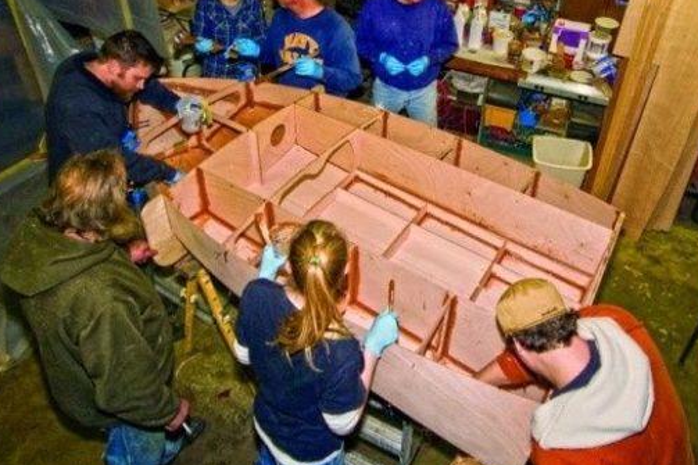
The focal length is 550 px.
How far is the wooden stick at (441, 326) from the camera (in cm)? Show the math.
Endpoints: (457, 297), (423, 356)
True size ≈ 35.4 cm
Size in pixels = √((457 - 423)² + (356 - 297)²) = 68 px
Depth = focal length · true size / size in pixels = 550 · 35.4 / 68 = 286.3 cm
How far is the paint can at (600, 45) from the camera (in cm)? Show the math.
Endpoints: (602, 31), (594, 61)
True size ≈ 30.6 cm
Size in pixels = √((602 - 594)² + (61 - 31)²) = 31 px
Depth = focal length · true size / size in pixels = 550 · 30.6 / 31 = 542.9 cm
